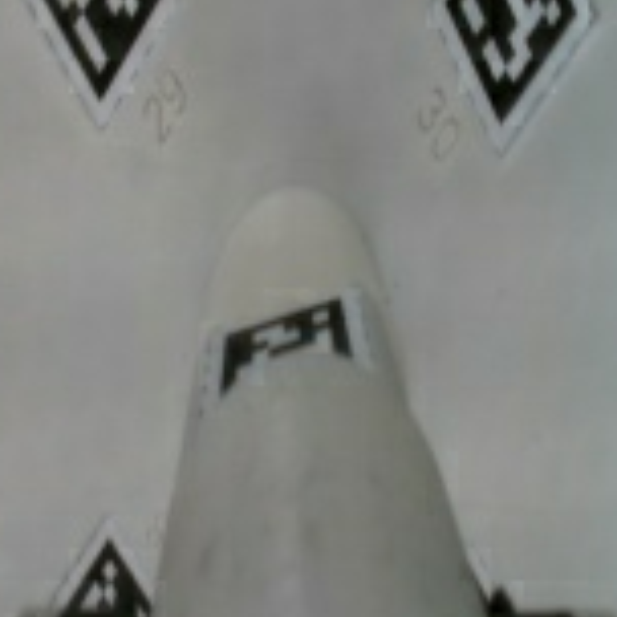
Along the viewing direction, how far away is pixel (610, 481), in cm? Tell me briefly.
15.7 centimeters or so.
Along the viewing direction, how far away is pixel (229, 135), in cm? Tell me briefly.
14.0 centimeters or so.
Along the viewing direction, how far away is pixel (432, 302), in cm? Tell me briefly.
14.8 centimeters or so.
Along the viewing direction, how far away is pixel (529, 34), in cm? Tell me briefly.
14.0 centimeters or so.
